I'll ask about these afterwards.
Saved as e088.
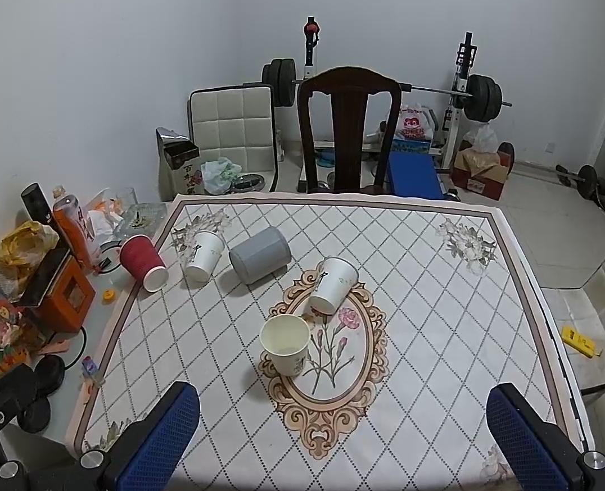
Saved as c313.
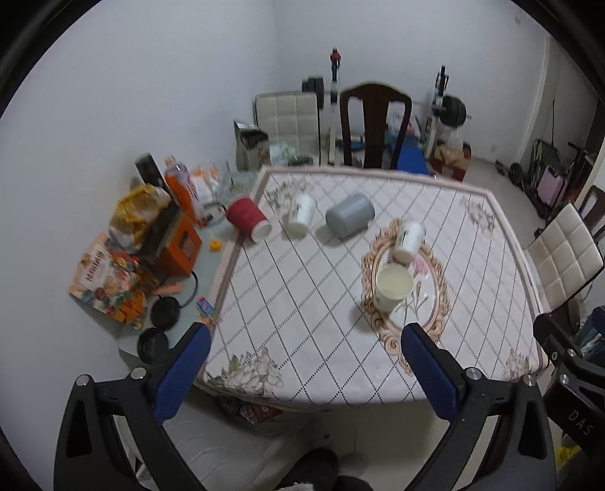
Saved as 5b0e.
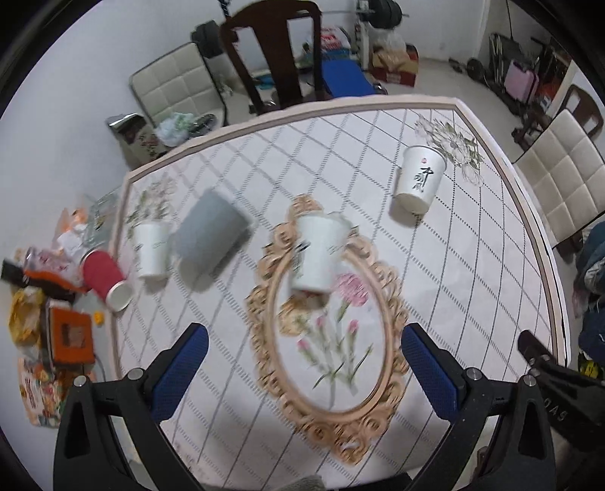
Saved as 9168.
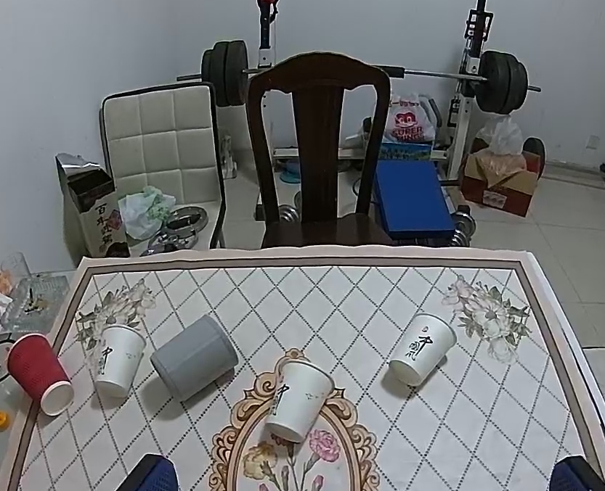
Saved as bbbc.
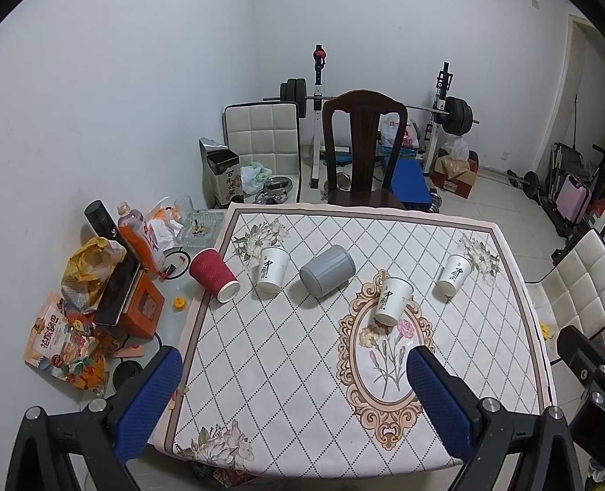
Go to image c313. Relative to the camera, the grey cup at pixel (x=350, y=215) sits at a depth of 537 millimetres.
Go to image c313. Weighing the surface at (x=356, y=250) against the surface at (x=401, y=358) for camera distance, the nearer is the surface at (x=401, y=358).
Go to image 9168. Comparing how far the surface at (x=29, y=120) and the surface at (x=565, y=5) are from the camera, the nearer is the surface at (x=29, y=120).
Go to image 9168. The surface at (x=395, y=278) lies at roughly 779 millimetres from the camera.
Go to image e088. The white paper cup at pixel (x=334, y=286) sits 611 millimetres from the camera.
